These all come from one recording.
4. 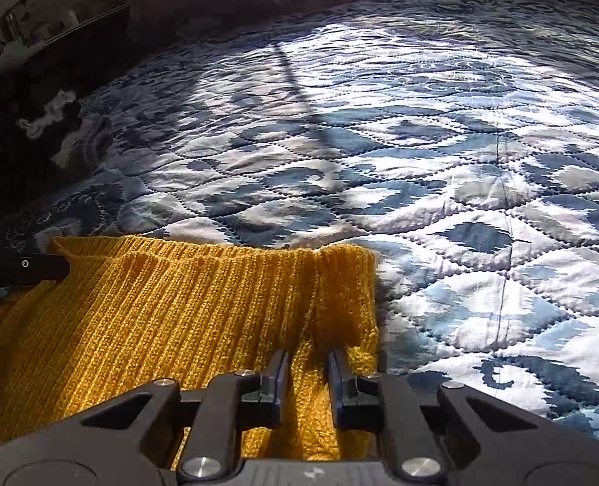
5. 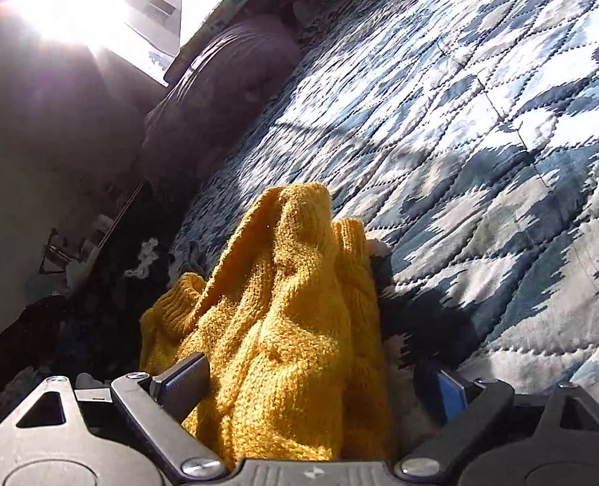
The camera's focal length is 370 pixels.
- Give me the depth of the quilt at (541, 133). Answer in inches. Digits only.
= 5.9
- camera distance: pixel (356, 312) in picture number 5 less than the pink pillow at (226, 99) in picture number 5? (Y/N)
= Y
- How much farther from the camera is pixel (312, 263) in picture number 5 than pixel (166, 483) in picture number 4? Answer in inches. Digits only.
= 3.7
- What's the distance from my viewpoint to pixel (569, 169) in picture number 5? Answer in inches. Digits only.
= 4.9
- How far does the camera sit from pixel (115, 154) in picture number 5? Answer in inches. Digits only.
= 76.1
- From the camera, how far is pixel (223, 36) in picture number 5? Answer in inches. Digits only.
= 47.6
